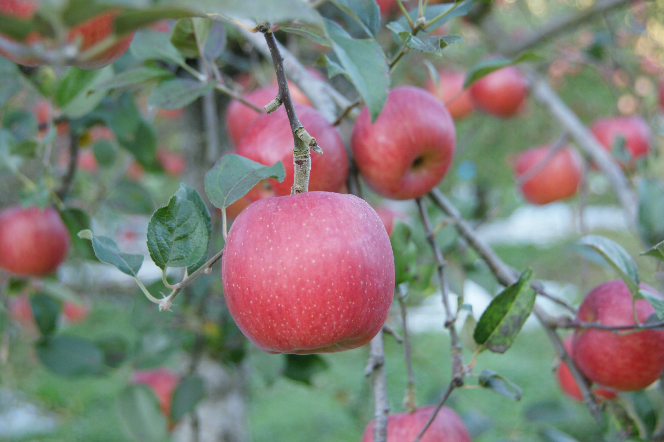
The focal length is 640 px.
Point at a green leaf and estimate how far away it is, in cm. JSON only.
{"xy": [362, 66], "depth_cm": 38.2}
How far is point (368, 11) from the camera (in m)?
0.500
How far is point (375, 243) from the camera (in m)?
0.443
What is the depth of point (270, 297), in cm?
42.6
